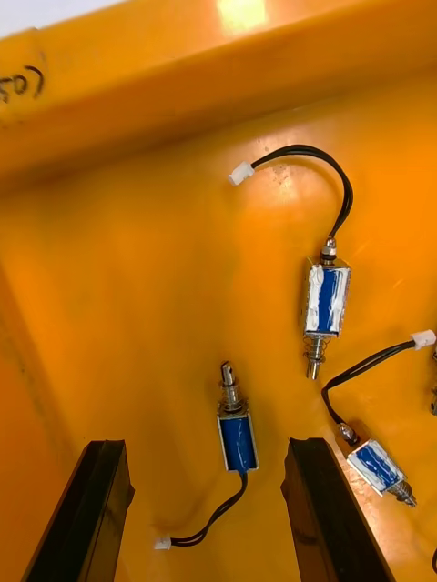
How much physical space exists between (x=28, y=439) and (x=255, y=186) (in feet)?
0.478

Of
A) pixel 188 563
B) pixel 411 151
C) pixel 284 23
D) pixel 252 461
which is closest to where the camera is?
pixel 284 23

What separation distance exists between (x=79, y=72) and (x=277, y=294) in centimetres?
11.0

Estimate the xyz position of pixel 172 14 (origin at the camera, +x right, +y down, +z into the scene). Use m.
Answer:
(-0.008, -0.057, 0.075)

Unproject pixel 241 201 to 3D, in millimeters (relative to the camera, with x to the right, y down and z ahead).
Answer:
(13, -33, 147)

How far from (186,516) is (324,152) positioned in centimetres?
18.8

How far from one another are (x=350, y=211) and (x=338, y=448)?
0.371 feet

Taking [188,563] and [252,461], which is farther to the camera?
[188,563]

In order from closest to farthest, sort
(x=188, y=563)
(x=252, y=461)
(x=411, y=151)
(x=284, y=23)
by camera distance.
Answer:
(x=284, y=23)
(x=411, y=151)
(x=252, y=461)
(x=188, y=563)

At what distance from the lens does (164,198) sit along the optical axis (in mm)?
149

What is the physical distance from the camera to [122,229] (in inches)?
6.01

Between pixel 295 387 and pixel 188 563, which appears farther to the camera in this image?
pixel 188 563

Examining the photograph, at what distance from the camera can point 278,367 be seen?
16.4 centimetres

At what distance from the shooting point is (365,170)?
0.467 feet

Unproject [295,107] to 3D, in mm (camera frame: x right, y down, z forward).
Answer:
(33, -67, 137)

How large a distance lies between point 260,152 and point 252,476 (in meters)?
0.154

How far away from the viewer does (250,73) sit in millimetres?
93

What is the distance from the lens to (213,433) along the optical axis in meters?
0.174

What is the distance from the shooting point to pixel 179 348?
0.538ft

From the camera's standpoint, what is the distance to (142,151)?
0.471ft

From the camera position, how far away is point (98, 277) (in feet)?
0.519

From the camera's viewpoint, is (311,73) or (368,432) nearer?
(311,73)

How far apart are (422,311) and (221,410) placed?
0.099m
